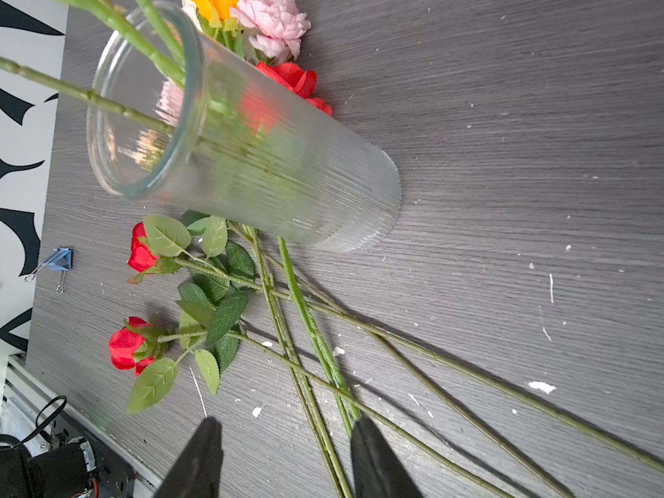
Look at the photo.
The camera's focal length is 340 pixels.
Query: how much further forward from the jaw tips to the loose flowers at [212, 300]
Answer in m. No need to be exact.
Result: ~0.23 m
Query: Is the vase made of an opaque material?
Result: No, it's see-through.
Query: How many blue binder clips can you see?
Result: Just one.
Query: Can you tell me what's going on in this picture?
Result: A gripper's dark fingers reach toward artificial-looking flowers with long stems lying on a gray wood-grain surface, next to a clear ribbed vase with a few stems in it.
